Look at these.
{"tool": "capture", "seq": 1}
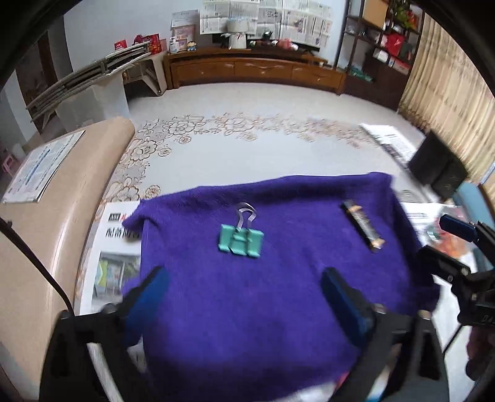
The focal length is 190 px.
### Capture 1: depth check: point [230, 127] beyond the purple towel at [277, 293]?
Yes.

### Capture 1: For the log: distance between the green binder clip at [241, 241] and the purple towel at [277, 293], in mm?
About 64 millimetres.

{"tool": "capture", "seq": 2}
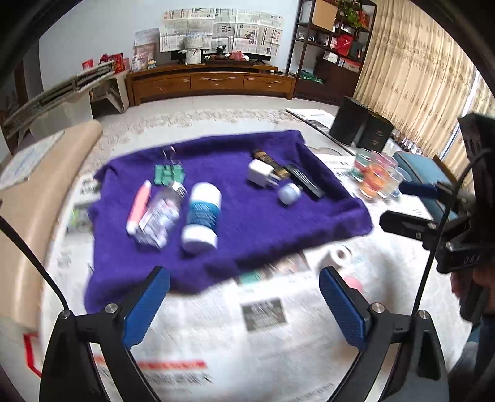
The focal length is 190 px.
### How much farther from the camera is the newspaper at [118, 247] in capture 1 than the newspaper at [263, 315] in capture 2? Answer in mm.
28 millimetres.

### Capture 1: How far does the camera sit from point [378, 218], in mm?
About 223 millimetres.

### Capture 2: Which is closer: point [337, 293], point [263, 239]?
Point [337, 293].

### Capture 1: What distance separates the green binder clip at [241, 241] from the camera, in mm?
About 189 millimetres.

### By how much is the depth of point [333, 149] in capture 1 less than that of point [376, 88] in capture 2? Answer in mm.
1336 millimetres.

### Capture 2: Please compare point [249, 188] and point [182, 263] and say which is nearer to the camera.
Point [182, 263].

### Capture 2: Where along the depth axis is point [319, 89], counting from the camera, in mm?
About 1927 millimetres.

